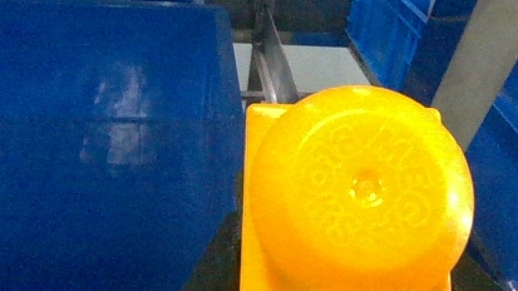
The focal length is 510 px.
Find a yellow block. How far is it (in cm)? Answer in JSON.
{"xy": [349, 232], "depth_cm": 6.2}
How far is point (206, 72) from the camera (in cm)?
65.4
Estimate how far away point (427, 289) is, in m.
0.068
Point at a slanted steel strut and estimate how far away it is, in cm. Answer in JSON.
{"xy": [507, 8], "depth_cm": 23.9}
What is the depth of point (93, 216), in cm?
54.5
